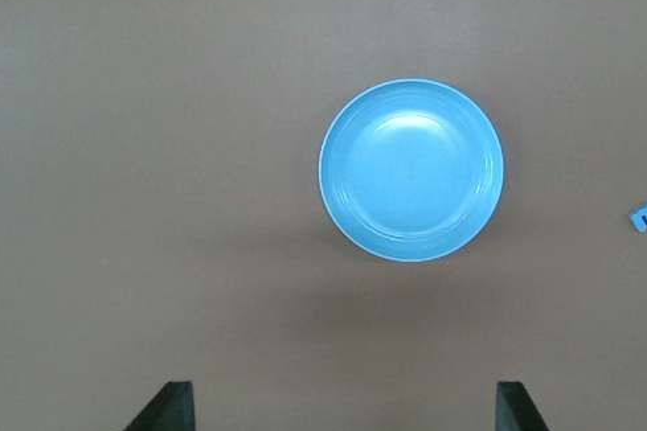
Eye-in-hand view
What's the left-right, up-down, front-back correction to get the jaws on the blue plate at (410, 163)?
2 inches to the right; 3 inches up; 16 inches forward
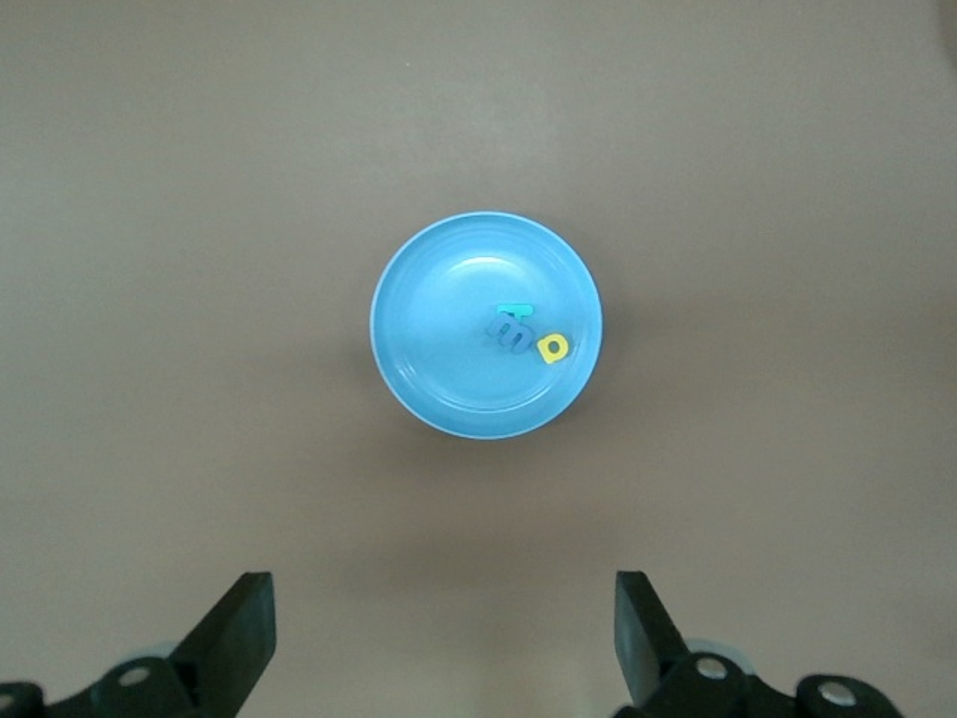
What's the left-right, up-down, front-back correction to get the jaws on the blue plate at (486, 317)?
1 inch to the right; 3 inches up; 14 inches forward
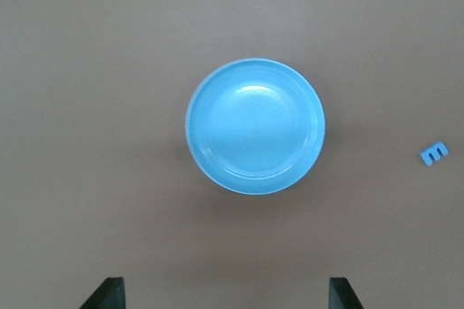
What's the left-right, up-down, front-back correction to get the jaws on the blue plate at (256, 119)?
1 inch to the right; 3 inches up; 14 inches forward
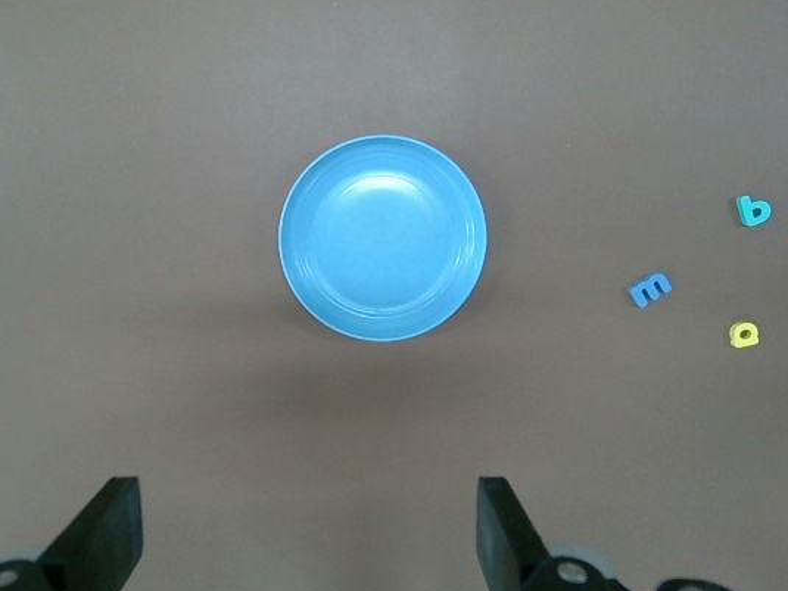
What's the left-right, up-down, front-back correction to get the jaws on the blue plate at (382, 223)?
2 inches to the right; 3 inches up; 16 inches forward
